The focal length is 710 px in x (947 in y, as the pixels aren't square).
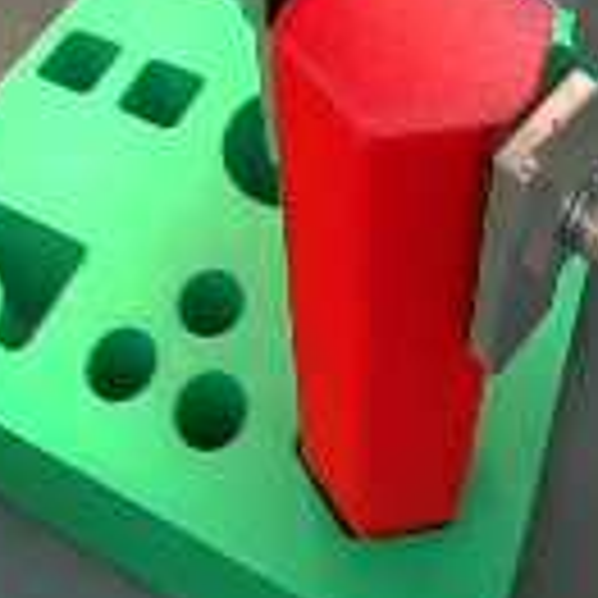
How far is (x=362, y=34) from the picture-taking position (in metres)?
0.129

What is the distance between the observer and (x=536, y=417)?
20.5 cm

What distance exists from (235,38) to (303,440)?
159 mm

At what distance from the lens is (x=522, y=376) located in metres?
0.213

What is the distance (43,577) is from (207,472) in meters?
0.077

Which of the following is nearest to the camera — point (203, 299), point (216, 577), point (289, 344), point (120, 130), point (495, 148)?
point (495, 148)

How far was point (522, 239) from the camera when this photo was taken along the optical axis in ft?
0.380

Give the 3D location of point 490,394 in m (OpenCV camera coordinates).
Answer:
(0.058, 0.022, 0.210)

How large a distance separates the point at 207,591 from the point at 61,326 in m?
0.077

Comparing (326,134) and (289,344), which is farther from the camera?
(289,344)

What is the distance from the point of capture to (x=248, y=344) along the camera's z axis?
22.2cm

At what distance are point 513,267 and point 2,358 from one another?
0.164 metres

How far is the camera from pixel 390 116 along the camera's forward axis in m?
0.117

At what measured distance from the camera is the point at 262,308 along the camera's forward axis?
0.229 meters

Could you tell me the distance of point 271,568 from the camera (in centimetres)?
18.5

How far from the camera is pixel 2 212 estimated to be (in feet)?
0.856

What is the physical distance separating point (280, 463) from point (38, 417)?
2.82 inches

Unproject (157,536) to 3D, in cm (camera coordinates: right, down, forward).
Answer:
(-4.0, 5.1, 20.2)

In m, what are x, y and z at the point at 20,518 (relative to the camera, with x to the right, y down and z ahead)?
(-0.096, 0.057, 0.249)

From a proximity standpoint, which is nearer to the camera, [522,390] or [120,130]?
[522,390]

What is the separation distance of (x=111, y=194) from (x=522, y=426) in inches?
5.99

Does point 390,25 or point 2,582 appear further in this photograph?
point 2,582

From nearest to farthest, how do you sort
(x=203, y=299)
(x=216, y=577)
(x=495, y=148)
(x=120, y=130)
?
(x=495, y=148) < (x=216, y=577) < (x=203, y=299) < (x=120, y=130)
